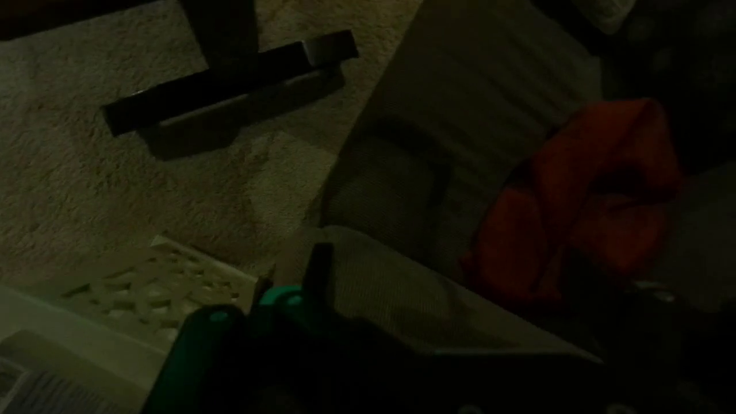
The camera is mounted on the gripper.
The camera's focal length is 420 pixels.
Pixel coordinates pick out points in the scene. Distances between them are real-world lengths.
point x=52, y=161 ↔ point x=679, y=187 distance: 1431 mm.
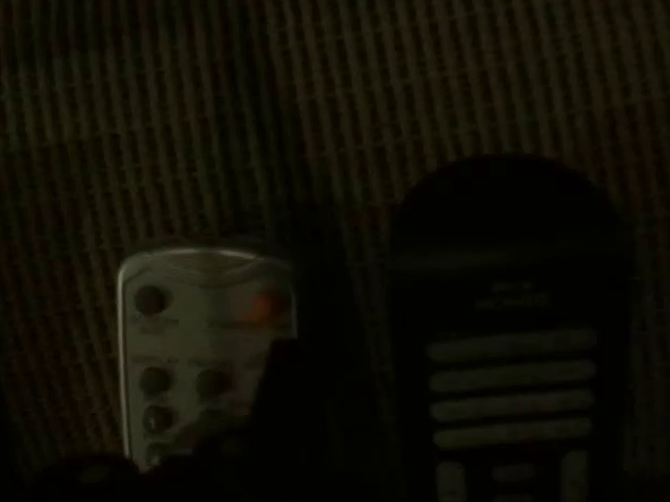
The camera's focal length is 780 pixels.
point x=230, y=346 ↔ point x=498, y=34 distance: 102 mm.
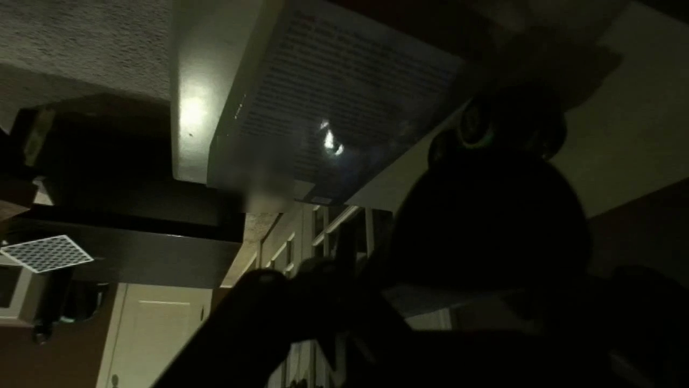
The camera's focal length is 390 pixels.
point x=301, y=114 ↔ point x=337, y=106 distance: 20 mm.
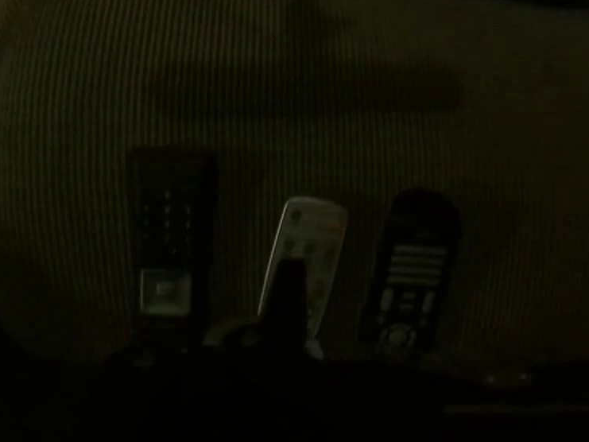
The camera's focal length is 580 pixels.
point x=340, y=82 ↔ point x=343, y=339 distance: 192 mm.
